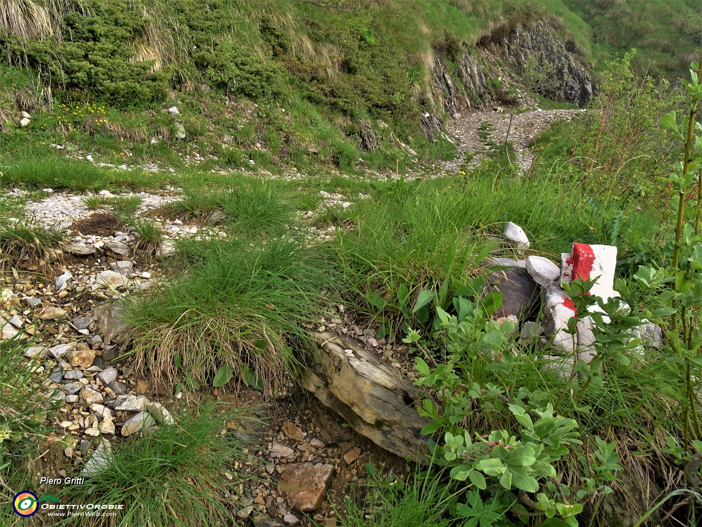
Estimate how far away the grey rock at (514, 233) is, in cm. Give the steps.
Opposite edges: (503, 229), (529, 243)
True span ~ 26.1 cm
Apparent span = sqrt((529 - 503)**2 + (243 - 229)**2) = 30 px
Focal length ~ 400 px
Distance from the camera = focal length * true span / apparent span = 400 * 26.1 / 30 = 348.0 cm
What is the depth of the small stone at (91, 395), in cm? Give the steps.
Opposite edges: (80, 391), (103, 401)
True span ~ 13.9 cm
Apparent span = sqrt((103 - 80)**2 + (401 - 391)**2) = 25 px
Distance from the camera = focal length * true span / apparent span = 400 * 13.9 / 25 = 222.4 cm
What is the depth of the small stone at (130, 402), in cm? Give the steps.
Opposite edges: (114, 400), (148, 402)
True span ~ 18.7 cm
Apparent span = sqrt((148 - 114)**2 + (402 - 400)**2) = 34 px
Distance from the camera = focal length * true span / apparent span = 400 * 18.7 / 34 = 220.0 cm
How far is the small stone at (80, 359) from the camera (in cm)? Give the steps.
Opposite edges: (66, 357), (95, 355)
True span ~ 17.1 cm
Apparent span = sqrt((95 - 66)**2 + (357 - 355)**2) = 29 px
Distance from the camera = focal length * true span / apparent span = 400 * 17.1 / 29 = 235.9 cm
